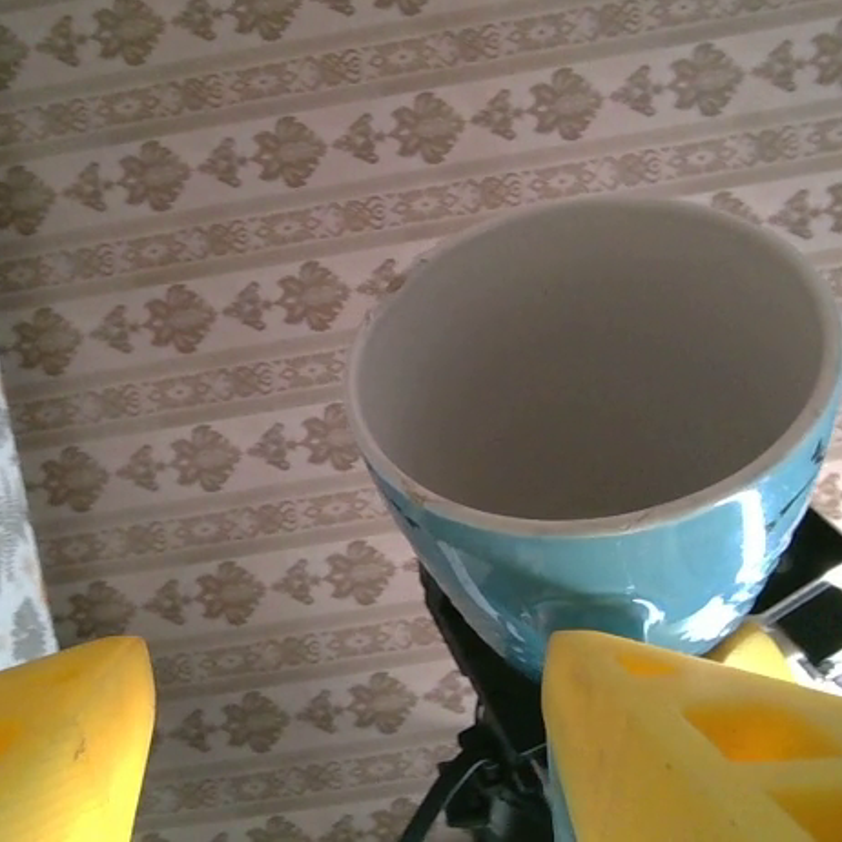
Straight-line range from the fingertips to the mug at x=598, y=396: 96 millimeters.
